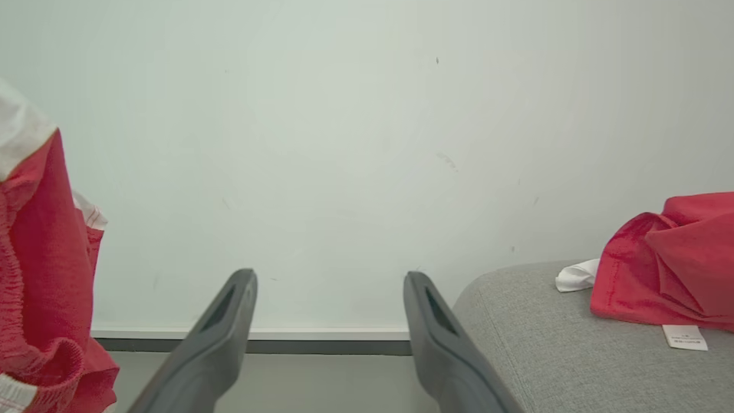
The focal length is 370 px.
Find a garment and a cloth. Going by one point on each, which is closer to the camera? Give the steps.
Garment: pixel (709, 263), depth ≈ 27.6 cm
Cloth: pixel (576, 276), depth ≈ 39.5 cm
Compare the depths: 27.6 < 39.5
Closer to the camera: garment
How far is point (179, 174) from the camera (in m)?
0.738
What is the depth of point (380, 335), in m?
0.829
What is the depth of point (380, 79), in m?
0.624
